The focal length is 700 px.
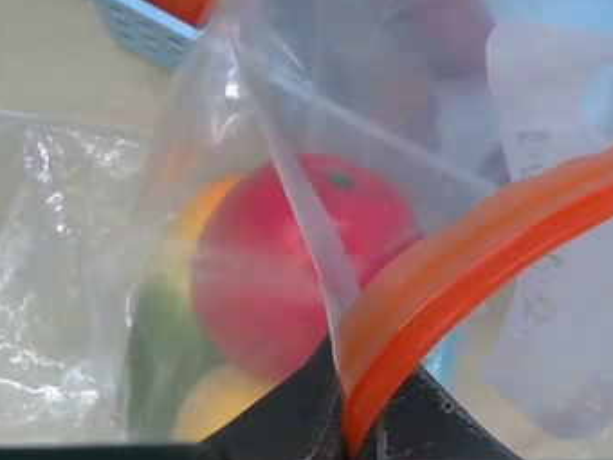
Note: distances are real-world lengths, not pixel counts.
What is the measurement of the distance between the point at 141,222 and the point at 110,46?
101 mm

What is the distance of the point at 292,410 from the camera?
0.091 m

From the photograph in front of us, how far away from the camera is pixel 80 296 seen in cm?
35.1

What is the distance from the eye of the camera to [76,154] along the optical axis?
1.200 ft

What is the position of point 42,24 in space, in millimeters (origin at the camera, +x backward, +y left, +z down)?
(-383, 137, -108)

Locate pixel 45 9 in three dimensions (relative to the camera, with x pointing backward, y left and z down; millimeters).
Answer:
(-385, 136, -116)

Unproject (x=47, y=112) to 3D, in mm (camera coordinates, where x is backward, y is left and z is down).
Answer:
(-375, 130, -60)

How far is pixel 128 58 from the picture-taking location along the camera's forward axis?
385mm

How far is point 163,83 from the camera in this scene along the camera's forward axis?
0.383m

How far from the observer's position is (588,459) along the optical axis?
0.104 feet

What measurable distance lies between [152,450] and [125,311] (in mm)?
326

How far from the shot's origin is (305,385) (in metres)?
0.100

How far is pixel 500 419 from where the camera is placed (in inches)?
14.48

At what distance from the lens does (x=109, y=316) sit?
350 millimetres
